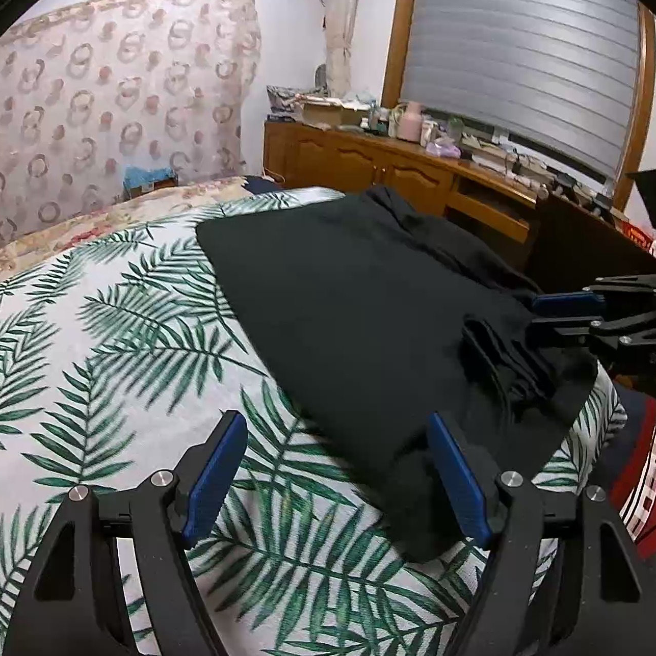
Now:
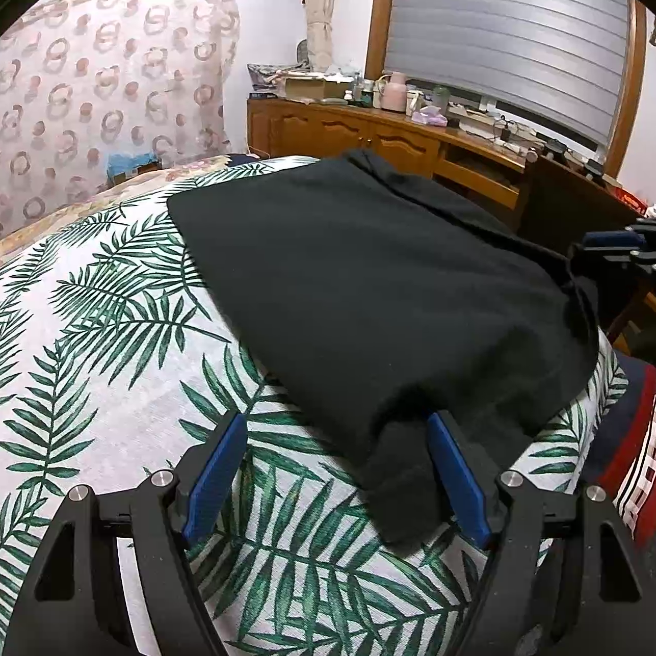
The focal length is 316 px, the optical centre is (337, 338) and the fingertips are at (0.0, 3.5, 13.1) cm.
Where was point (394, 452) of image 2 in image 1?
[411, 474]
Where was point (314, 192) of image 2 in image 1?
[335, 228]
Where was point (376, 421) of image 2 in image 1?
[400, 450]
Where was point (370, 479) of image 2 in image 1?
[391, 500]
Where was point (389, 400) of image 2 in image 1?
[417, 435]
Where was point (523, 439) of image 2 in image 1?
[528, 469]
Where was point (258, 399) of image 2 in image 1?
[295, 431]
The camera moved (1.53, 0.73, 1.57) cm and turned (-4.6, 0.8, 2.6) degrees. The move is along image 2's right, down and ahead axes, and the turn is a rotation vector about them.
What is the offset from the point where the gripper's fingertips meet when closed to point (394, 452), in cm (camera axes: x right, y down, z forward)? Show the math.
Same point in image 1: (411, 474)
Lens distortion: too large to triangulate
Depth by eye ≈ 11.3 cm
Right of the camera ≈ 2.1 cm
Down from the camera ≈ 4.3 cm
From the fingertips = (right, down, depth) − fingertips = (2.1, 4.3, 11.3) − (0.0, 3.5, 13.1) = (2.1, 0.8, -1.8) cm
Between the fingers? maybe
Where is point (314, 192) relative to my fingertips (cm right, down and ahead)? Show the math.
Same point in image 1: (335, 228)
Lens distortion: too large to triangulate
Depth by eye ≈ 26.4 cm
Right of the camera ≈ -2.1 cm
Down from the camera ≈ -13.2 cm
From the fingertips = (right, down, depth) − fingertips = (-2.1, -13.2, 26.4) − (0.0, 3.5, 13.1) = (-2.1, -16.7, 13.3) cm
Between the fingers? no
